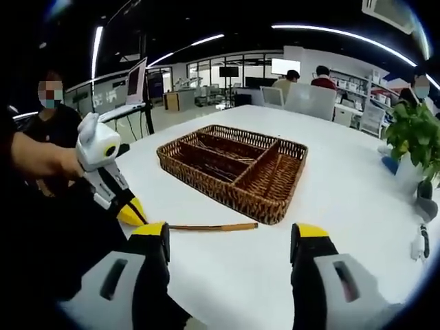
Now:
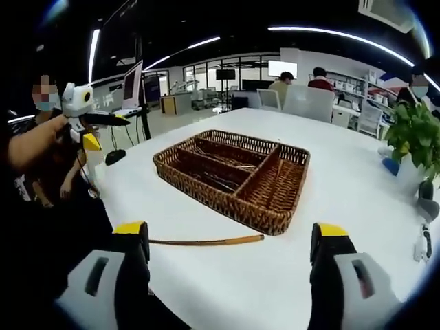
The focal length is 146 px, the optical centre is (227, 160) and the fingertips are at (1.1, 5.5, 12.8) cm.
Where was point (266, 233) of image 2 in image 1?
[262, 222]
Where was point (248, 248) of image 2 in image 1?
[243, 235]
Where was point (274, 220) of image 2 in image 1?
[270, 208]
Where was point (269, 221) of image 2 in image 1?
[264, 209]
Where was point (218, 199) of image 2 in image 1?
[218, 188]
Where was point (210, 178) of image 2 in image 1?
[211, 170]
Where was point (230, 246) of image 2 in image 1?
[226, 232]
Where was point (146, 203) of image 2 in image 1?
[149, 192]
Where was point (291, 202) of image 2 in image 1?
[287, 193]
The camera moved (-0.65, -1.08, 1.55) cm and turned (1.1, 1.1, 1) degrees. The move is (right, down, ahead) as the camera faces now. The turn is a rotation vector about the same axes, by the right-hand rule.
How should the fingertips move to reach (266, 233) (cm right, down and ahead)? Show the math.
Match in image 1: (262, 222)
Lens distortion: too large to triangulate
Depth ≈ 21.2 cm
Right of the camera ≈ 6.4 cm
Down from the camera ≈ 12.1 cm
Offset = (right, down, depth) − fingertips = (6.4, 12.1, 21.2) − (1.1, 5.5, 12.8) = (5.3, 6.6, 8.4) cm
Between the fingers? no
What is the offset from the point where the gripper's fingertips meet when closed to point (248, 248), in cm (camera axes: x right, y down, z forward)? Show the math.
Match in image 1: (243, 235)
Lens distortion: too large to triangulate
Depth ≈ 19.0 cm
Right of the camera ≈ 3.2 cm
Down from the camera ≈ 13.3 cm
Offset = (right, down, depth) − fingertips = (3.2, 13.3, 19.0) − (1.1, 5.5, 12.8) = (2.1, 7.8, 6.2) cm
Between the fingers? no
